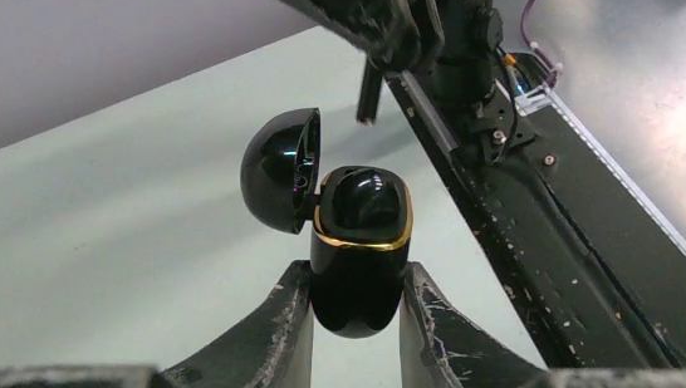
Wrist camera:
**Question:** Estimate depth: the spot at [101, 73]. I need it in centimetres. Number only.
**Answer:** 79.7

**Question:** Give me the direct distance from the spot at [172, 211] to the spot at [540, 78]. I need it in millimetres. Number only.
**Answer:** 430

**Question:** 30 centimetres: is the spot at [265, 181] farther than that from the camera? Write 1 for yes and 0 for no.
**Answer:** 0

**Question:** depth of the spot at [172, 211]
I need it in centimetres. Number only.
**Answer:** 60.4

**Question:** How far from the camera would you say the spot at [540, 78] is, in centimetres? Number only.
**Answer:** 58.5

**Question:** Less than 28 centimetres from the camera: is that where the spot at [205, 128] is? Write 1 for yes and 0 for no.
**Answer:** 0

